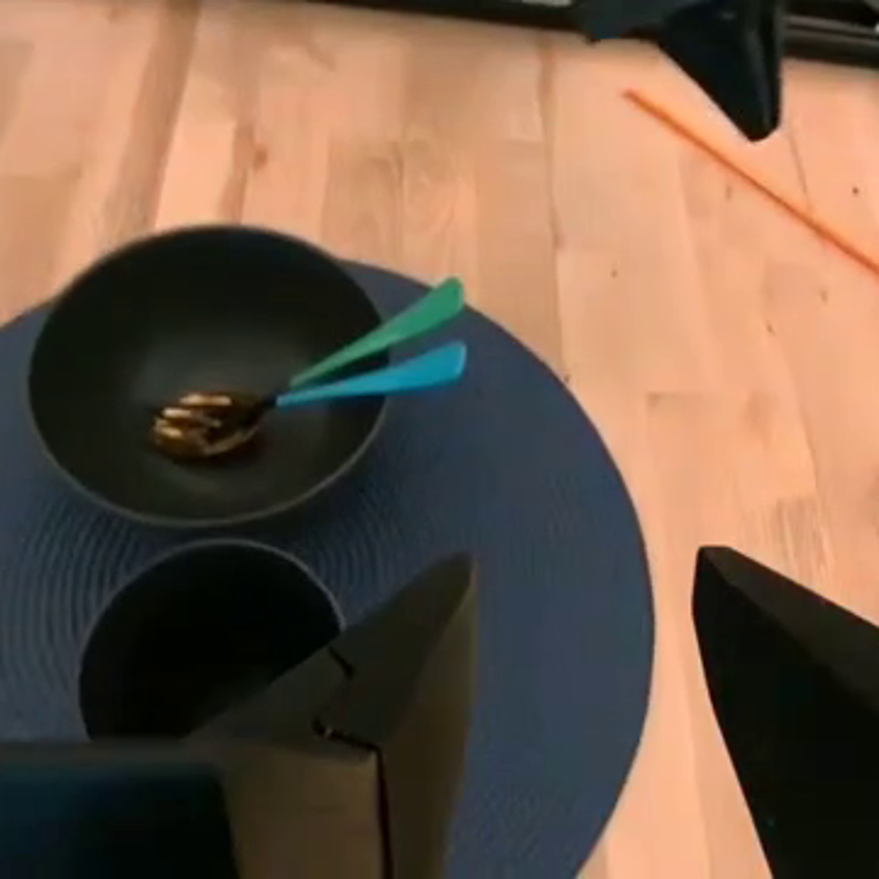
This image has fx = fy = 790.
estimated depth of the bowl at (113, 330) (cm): 36
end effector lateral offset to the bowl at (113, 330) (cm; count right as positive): -19
